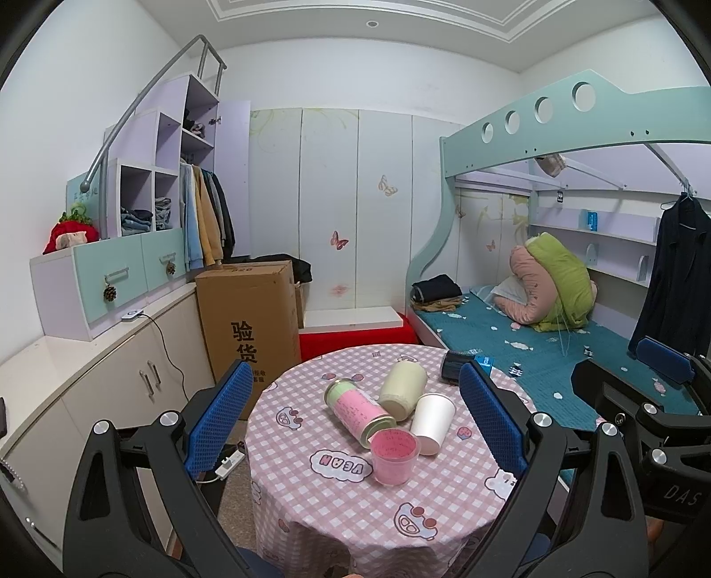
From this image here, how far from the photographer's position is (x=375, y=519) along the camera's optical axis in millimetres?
250

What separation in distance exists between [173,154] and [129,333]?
3.124ft

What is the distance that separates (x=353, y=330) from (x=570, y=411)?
4.231 feet

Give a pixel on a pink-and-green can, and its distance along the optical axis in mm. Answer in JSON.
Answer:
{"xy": [357, 413], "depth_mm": 390}

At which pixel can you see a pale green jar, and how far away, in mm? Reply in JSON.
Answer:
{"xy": [402, 387], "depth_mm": 446}

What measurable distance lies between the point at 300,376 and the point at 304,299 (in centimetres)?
132.3

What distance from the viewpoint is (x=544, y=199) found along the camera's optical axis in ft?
6.003

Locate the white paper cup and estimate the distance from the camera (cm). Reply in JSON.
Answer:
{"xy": [432, 422], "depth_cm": 36.6}

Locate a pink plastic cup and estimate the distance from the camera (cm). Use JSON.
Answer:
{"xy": [395, 455], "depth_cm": 29.7}

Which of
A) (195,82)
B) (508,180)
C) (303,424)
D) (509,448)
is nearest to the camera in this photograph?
(509,448)

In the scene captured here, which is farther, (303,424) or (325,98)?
(325,98)

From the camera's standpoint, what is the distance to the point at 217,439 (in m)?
0.073

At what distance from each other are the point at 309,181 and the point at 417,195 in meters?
0.770

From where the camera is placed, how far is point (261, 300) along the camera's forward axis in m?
1.162

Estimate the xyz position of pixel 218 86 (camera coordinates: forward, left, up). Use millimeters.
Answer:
(1379, 984, 1422)

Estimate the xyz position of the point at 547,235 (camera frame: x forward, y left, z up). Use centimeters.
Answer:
(148.7, -129.4, 33.5)

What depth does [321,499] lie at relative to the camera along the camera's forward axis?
28.2 cm

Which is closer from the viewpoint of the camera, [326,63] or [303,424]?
[303,424]

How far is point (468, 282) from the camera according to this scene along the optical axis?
2064 millimetres

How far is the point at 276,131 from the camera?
5.295 feet

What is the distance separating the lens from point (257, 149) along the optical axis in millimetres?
1627
